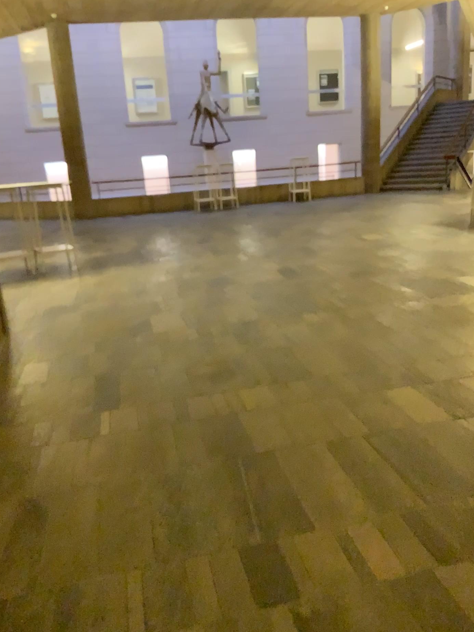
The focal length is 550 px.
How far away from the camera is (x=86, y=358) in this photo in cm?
410

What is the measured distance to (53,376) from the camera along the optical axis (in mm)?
3799

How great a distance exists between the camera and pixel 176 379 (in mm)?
3606

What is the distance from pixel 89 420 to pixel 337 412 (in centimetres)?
139

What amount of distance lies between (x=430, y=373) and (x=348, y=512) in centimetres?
153

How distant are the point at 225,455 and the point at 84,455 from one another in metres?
0.71

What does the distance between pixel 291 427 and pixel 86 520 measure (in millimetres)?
1124

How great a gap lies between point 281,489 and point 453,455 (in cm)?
82

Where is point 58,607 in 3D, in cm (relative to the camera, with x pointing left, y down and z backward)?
(59, 96, -183)

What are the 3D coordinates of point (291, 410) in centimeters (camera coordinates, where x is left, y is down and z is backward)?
(-30, 52, -308)

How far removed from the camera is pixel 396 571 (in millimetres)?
1873

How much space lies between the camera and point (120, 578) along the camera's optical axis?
6.33 feet

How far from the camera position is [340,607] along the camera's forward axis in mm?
1748

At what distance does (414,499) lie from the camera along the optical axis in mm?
2235

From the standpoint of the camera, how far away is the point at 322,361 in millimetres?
3760

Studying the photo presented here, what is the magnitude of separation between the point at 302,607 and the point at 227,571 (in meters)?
0.29

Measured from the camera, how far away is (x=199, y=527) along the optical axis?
85.2 inches

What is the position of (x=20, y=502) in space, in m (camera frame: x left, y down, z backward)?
(0.95, 0.81, -2.42)
